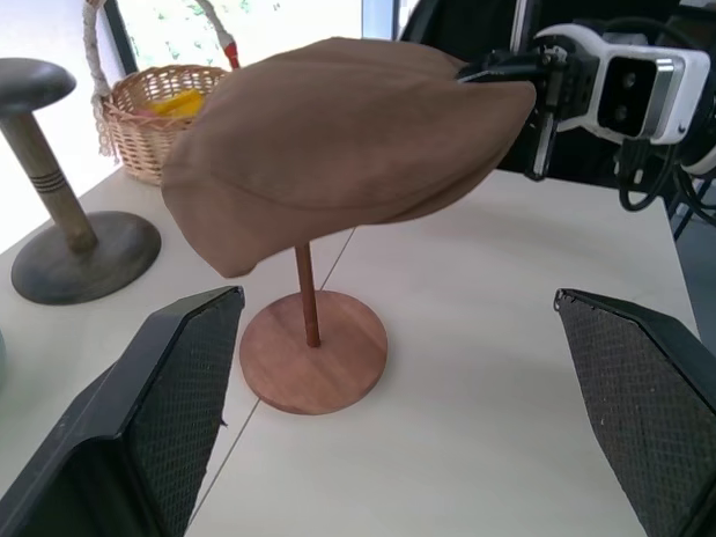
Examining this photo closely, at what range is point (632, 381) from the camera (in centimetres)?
7.6

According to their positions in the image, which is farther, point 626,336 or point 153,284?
point 153,284

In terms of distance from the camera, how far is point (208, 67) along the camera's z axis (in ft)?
2.494

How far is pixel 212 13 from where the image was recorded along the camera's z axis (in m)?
0.531

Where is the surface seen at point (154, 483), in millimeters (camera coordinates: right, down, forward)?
(-29, 30, 64)

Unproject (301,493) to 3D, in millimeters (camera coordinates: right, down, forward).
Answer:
(-41, 164, 329)

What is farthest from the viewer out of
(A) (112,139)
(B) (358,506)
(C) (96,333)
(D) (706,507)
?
(A) (112,139)

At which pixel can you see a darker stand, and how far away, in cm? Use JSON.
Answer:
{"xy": [61, 210], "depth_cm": 48.4}

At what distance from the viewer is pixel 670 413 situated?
0.067 m

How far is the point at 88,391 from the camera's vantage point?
0.210 feet

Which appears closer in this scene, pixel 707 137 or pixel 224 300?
pixel 224 300

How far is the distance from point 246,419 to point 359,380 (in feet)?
0.322

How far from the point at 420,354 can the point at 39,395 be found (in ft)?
1.098

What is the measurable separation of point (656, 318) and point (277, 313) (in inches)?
15.19

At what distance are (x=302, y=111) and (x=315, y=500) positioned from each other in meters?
0.264

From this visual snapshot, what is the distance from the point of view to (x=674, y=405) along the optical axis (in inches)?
2.62

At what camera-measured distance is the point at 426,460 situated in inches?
13.73

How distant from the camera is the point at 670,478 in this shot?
0.067m
